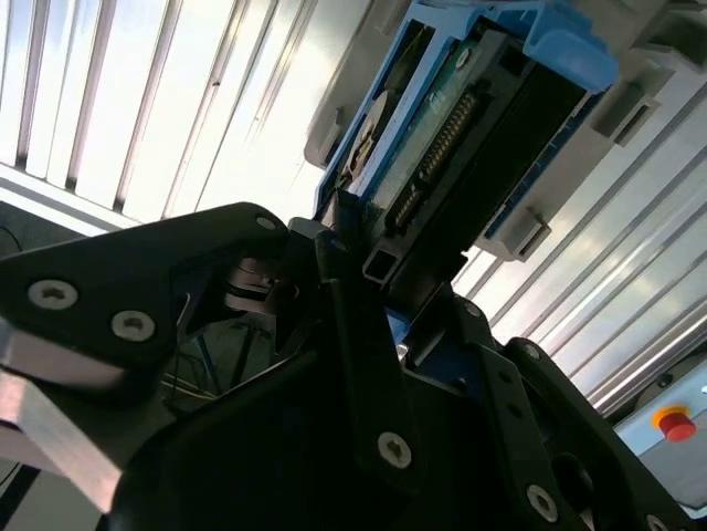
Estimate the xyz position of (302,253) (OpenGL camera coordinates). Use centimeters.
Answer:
(-1.3, 0.2, -11.7)

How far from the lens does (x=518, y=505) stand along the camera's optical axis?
6.8cm

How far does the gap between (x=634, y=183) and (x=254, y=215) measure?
35.8 cm

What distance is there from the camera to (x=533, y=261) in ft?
1.307

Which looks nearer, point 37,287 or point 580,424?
point 37,287

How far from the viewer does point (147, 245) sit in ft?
0.286

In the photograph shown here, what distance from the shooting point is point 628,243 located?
387mm

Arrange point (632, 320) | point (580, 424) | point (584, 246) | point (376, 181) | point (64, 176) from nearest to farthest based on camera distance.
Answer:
1. point (580, 424)
2. point (376, 181)
3. point (64, 176)
4. point (584, 246)
5. point (632, 320)

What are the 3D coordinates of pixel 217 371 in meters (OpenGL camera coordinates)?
(-0.467, -0.378, -1.514)

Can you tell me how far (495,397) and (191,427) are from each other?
0.059 metres

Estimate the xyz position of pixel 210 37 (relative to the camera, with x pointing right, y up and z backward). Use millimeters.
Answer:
(-99, 157, -304)

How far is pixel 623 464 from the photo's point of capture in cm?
9.2

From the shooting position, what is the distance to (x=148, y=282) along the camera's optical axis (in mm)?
79

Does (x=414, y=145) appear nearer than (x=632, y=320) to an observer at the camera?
Yes

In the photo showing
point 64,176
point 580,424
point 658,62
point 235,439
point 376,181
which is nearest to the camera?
point 235,439

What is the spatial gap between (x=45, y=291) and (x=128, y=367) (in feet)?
0.062

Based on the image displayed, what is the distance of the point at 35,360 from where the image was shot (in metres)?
0.063

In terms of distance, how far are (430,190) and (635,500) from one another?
7.8cm

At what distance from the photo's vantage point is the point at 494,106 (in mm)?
97

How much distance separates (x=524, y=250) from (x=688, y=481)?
15.90 inches

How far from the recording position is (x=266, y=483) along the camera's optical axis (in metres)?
0.062

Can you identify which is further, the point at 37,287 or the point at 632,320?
the point at 632,320
